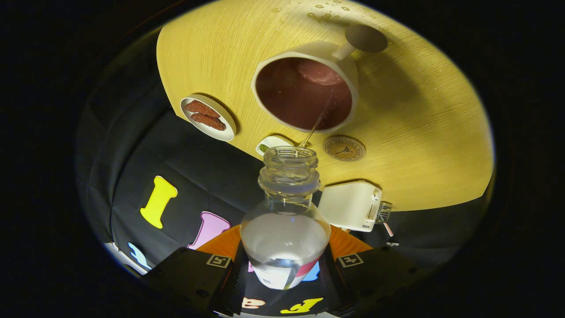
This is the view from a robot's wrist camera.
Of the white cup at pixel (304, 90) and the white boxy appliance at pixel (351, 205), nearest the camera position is the white cup.
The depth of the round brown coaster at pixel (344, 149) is 11 inches.
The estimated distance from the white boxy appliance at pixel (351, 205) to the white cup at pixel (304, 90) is 13 inches.
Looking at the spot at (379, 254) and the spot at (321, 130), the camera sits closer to the spot at (379, 254).
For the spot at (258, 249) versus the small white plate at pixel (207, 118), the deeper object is the small white plate at pixel (207, 118).
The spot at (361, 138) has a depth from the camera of 10 inches.
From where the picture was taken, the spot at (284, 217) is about 3 inches away.
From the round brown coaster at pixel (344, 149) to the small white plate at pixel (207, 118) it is 15 inches.
